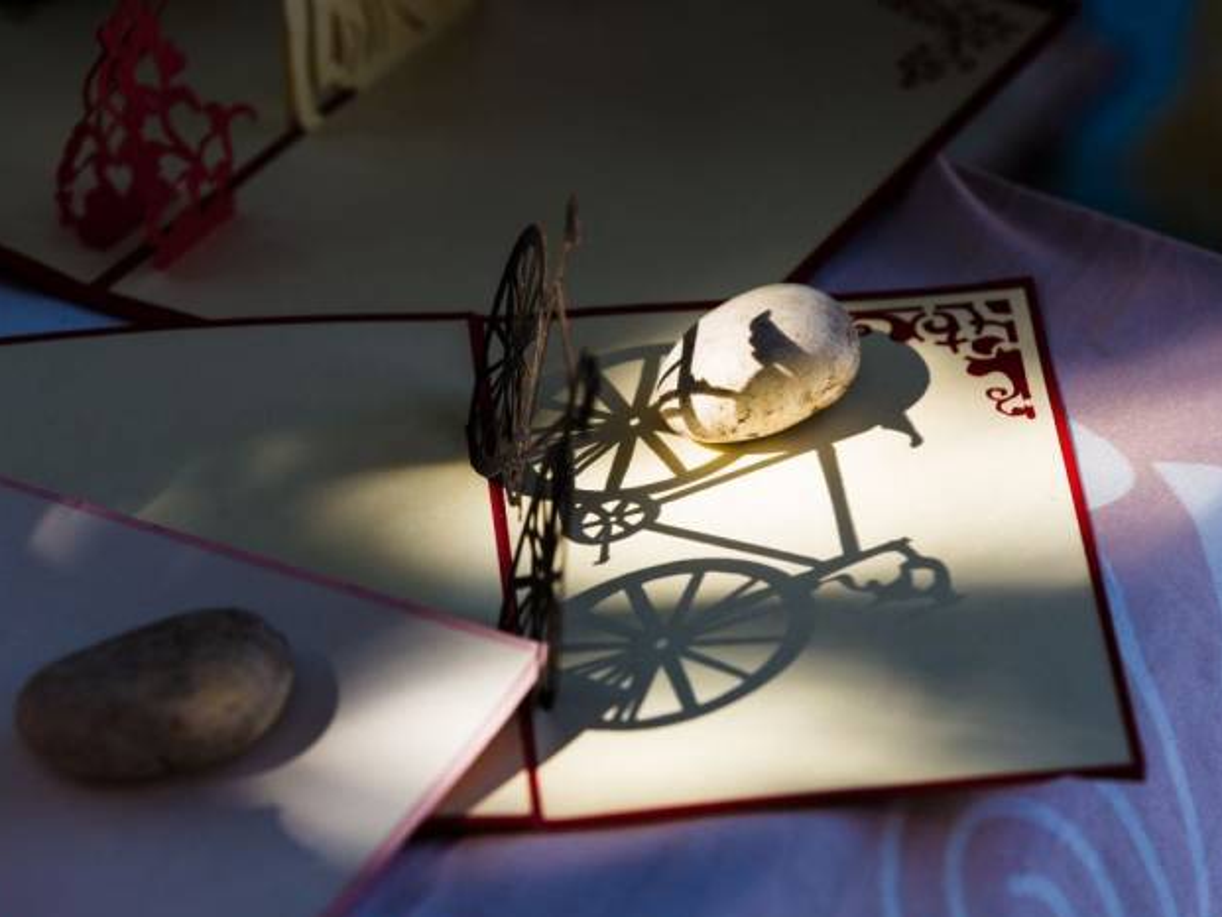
How long is the smooth gray stone at (x=160, y=697), as best you can tell?
[A] 2.8 centimeters
[B] 12.6 centimeters
[C] 5.9 centimeters
[D] 26.8 centimeters

[C]

How far away from the viewer does the folded paper card at (x=668, y=548) sit?
[A] 66.0 centimeters
[B] 132.8 centimeters
[C] 93.6 centimeters

[A]

Compute the depth of the smooth gray stone at (x=160, y=697) in camera coordinates.
[A] 40.4 centimeters
[B] 18.9 centimeters
[C] 59.0 centimeters
[D] 27.6 centimeters

[C]

